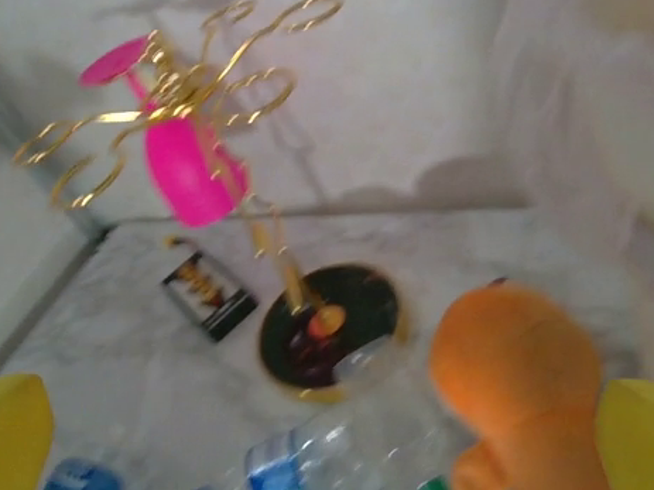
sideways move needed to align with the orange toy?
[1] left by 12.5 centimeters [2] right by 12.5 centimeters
[2]
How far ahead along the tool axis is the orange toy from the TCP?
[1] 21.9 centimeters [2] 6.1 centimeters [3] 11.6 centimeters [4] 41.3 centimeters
[1]
